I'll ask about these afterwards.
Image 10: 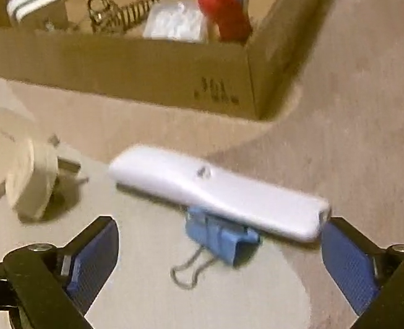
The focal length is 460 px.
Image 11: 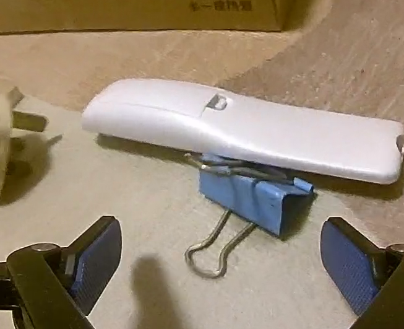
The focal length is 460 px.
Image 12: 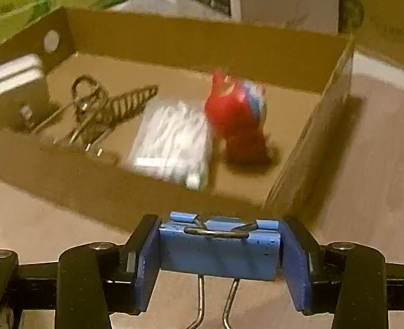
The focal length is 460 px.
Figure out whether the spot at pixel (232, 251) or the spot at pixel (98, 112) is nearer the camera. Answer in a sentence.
The spot at pixel (232, 251) is the nearer one.
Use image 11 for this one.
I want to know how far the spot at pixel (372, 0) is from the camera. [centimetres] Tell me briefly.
23.9 cm from the camera.
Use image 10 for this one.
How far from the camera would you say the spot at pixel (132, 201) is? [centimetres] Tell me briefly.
About 30.8 cm.
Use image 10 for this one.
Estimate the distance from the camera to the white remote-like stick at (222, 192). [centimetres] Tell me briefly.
Depth: 28.2 cm.
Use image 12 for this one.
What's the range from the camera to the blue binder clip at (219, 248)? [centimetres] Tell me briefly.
12.0 cm, roughly.
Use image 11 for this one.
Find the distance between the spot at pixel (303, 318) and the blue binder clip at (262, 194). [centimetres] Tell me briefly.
About 4.6 cm.
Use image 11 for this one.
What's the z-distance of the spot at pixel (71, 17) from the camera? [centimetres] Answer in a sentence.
The spot at pixel (71, 17) sits about 28.6 cm away.
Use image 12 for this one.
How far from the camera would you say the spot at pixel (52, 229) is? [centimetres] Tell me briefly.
32.1 cm.
